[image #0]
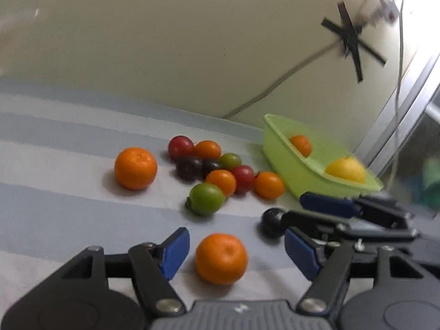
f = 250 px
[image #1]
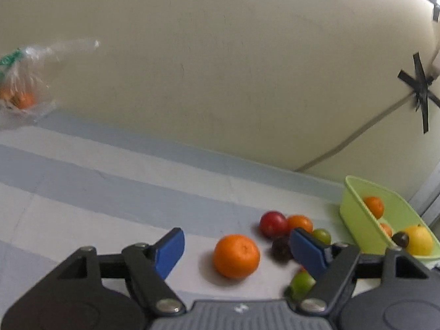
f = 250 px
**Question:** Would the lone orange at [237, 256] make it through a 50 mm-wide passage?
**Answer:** yes

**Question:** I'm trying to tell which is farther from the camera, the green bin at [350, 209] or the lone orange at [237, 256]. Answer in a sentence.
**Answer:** Of the two, the green bin at [350, 209] and the lone orange at [237, 256], the farther is the green bin.

